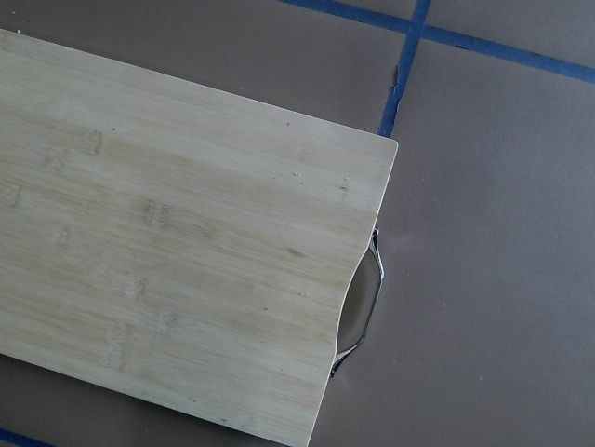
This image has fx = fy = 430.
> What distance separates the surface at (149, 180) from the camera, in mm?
326 mm
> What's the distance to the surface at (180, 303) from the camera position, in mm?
327 mm
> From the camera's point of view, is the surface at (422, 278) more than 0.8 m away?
No
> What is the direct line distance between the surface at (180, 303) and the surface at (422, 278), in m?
0.184 m
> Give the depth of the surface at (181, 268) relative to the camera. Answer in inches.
12.8 in
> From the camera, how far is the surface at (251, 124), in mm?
321 mm
